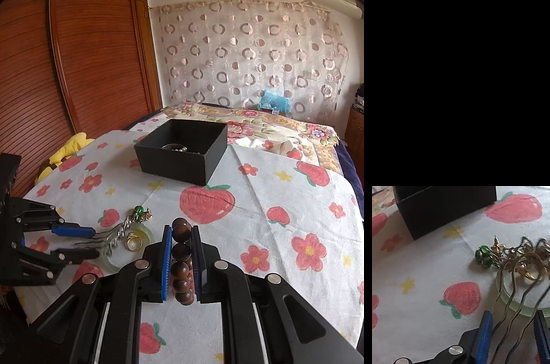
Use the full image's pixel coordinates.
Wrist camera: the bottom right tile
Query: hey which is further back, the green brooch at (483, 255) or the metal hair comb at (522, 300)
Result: the green brooch
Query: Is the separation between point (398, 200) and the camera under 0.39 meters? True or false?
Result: true
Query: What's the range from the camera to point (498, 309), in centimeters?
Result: 14.0 centimeters
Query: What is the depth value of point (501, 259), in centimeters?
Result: 16.6 centimeters
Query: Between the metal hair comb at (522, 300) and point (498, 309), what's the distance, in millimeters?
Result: 21 millimeters
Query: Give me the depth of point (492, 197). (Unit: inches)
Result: 9.0 inches
